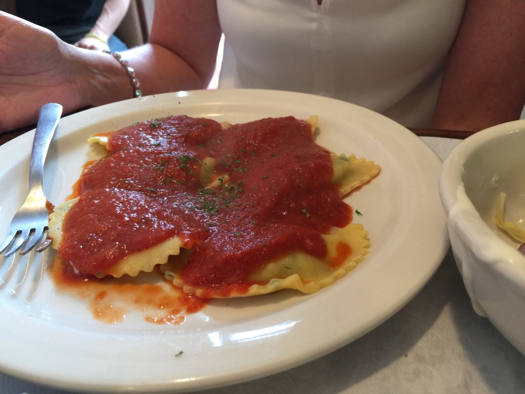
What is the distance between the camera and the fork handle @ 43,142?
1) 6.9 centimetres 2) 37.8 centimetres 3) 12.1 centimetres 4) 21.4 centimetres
2)
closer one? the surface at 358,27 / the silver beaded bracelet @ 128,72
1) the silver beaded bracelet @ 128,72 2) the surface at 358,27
2)
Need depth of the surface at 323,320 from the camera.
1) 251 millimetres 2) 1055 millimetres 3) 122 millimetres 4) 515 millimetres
1)
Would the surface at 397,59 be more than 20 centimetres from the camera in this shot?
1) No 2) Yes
2)
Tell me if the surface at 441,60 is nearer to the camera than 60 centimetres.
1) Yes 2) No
1)
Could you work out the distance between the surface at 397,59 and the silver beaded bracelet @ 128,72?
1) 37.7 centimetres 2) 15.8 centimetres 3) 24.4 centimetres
3)
